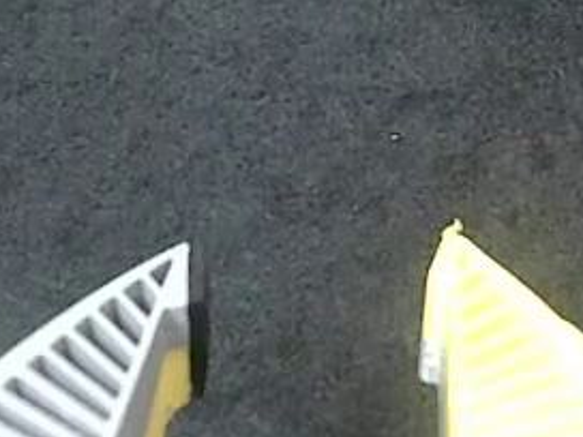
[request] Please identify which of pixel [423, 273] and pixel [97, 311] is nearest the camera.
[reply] pixel [97, 311]
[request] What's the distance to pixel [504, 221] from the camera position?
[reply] 179mm
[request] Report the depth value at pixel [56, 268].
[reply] 171mm
